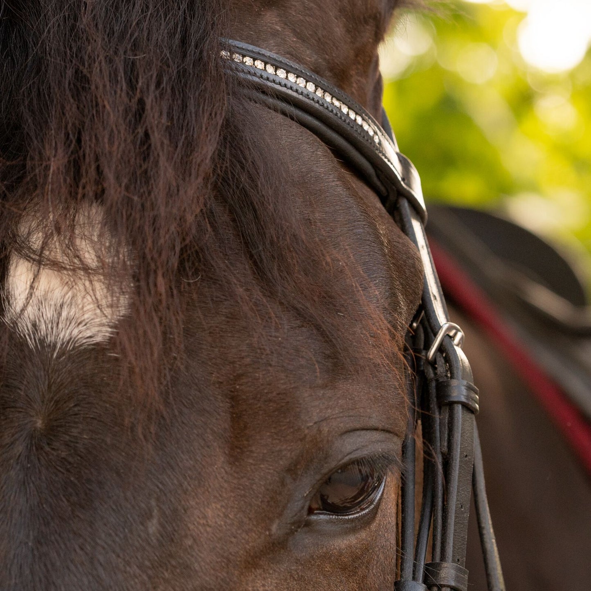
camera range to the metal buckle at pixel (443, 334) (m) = 0.464
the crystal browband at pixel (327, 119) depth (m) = 0.447
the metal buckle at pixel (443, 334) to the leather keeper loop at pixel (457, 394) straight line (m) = 0.028
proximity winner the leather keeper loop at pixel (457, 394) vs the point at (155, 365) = point at (155, 365)
